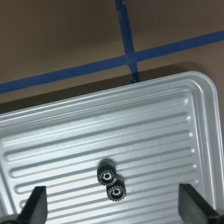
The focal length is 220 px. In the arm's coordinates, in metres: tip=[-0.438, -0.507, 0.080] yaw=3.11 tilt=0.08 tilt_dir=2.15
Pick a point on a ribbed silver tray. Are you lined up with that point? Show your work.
Ribbed silver tray: pixel (85, 126)
Going straight down, the gripper lands at: (103, 153)
Offset right in the image ≈ -0.018 m
Offset up in the image ≈ 0.031 m
Image right, in the arm's axes = (cos(yaw), sin(yaw)) = (cos(3.11), sin(3.11)) = (-1.000, 0.032)
Image up, in the arm's axes = (-sin(yaw), cos(yaw)) = (-0.032, -1.000)
Move = offset right × image right + offset up × image up = -0.018 × (-1.000, 0.032) + 0.031 × (-0.032, -1.000) = (0.017, -0.032) m
Goal = tip + move = (-0.438, -0.507) + (0.017, -0.032) = (-0.421, -0.539) m
Length of the move = √(0.017² + (-0.032)²) = 0.036 m
Lined up (within 0.02 m)? 0.036 ≥ 0.02, so no
